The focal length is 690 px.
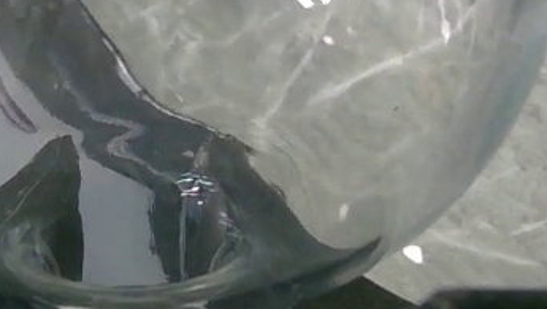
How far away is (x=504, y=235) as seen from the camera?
301mm

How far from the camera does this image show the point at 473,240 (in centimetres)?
31.1

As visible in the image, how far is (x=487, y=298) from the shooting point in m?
0.037

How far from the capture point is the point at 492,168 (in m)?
0.295

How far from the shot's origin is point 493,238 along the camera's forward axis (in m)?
0.305

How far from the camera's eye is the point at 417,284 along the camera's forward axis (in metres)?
0.339
